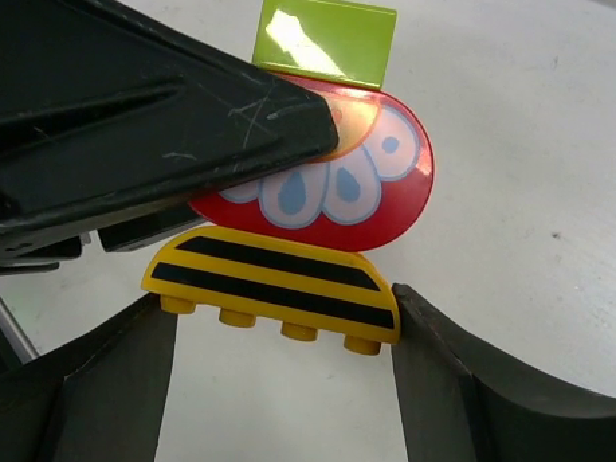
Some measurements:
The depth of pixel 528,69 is two hundred twenty-four millimetres.
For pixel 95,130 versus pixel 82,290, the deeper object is pixel 82,290.
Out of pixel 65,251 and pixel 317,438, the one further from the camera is pixel 317,438.
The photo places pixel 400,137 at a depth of one hundred twenty-five millimetres.
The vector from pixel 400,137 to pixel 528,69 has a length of one hundred thirty millimetres.
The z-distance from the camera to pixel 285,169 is one hundred twenty-three millimetres.
